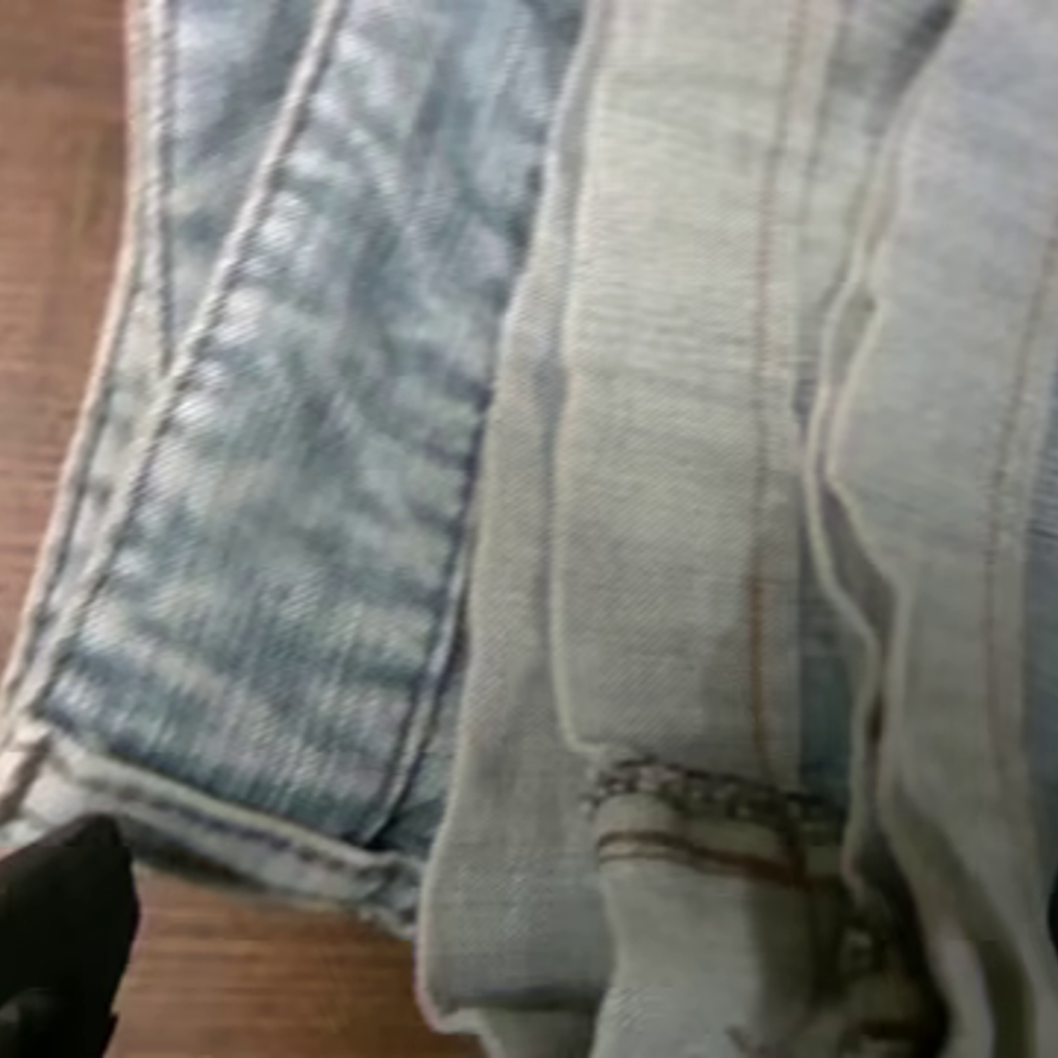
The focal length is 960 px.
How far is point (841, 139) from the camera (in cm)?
14.2
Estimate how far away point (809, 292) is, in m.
0.138
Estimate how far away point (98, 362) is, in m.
0.139
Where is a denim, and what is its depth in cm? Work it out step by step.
Pixel: (230, 689)
Edges: (94, 382), (473, 463)
Apparent size = sqrt((473 - 94)^2 + (463 - 382)^2) = 388 px
Actual size: about 5.3 cm
Depth = focal length * actual size / apparent size = 960 * 5.3 / 388 = 13.1 cm
